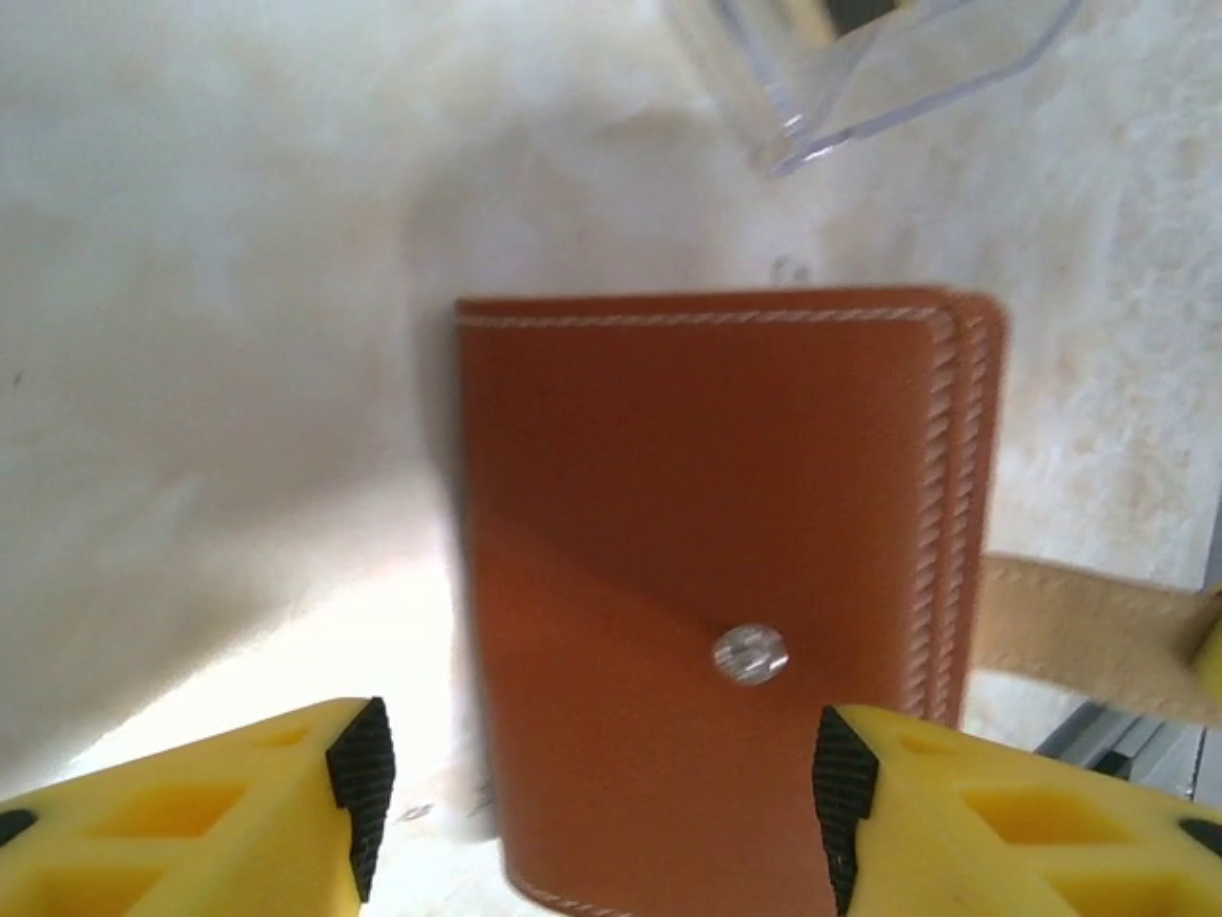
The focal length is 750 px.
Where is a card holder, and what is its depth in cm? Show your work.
Pixel: (728, 488)
Endpoints: (475, 611), (975, 599)
Span in the image = √((975 − 475)² + (611 − 599)²) = 500 px
Real span ≈ 7.8 cm
Depth = focal length × real span ÷ span in the image = 750 × 7.8 ÷ 500 = 11.7 cm
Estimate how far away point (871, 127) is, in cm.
17.7
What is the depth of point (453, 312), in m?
0.119
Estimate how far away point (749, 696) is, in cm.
11.5
